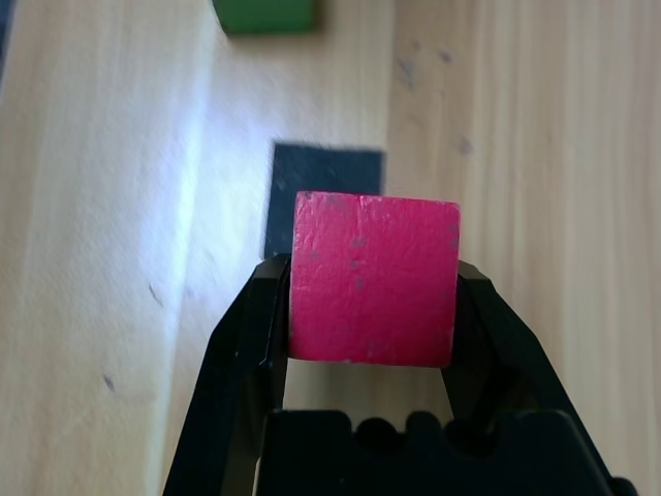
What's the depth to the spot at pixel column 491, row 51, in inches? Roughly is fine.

7 inches

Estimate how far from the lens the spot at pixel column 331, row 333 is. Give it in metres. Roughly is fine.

0.10 metres

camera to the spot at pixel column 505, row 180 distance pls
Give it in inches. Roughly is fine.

7 inches

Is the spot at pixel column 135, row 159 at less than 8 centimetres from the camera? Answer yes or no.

No

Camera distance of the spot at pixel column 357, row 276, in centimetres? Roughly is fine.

10 centimetres

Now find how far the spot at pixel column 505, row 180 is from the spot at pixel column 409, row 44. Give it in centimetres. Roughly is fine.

8 centimetres

